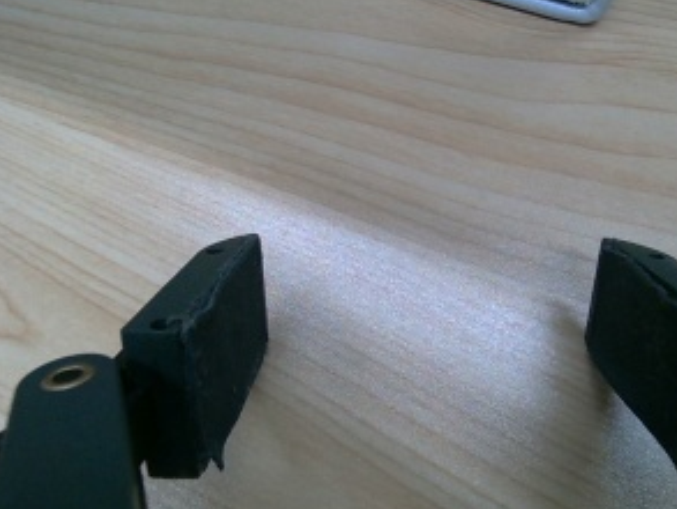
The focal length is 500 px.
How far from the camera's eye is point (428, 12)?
0.152 m

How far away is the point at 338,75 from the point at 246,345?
9.0cm

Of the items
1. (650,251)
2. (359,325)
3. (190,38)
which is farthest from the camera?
(190,38)

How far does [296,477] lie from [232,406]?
0.090ft

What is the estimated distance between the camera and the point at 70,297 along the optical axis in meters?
0.116

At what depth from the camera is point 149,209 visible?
126 mm

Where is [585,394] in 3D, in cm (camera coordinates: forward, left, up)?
(9.6, -4.9, -2.8)

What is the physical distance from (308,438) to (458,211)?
0.199ft

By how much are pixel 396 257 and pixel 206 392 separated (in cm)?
5.8

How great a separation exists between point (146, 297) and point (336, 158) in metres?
0.055

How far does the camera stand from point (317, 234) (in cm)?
11.8

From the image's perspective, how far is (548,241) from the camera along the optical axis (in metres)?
0.112

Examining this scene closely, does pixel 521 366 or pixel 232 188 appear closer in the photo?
pixel 521 366

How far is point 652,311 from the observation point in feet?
0.234

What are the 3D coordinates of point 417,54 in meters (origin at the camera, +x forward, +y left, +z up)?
(0.144, -0.023, 0.058)

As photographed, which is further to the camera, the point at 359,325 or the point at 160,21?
the point at 160,21

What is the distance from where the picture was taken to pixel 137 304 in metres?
0.114

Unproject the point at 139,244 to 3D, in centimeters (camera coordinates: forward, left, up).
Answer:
(12.1, 4.6, 0.2)

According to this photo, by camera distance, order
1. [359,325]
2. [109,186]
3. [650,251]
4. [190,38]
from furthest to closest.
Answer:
1. [190,38]
2. [109,186]
3. [359,325]
4. [650,251]

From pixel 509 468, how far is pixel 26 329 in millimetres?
103

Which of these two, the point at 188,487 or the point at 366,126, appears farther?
the point at 366,126

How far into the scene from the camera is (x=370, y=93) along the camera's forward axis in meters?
0.138

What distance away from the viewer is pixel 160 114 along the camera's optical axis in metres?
0.140
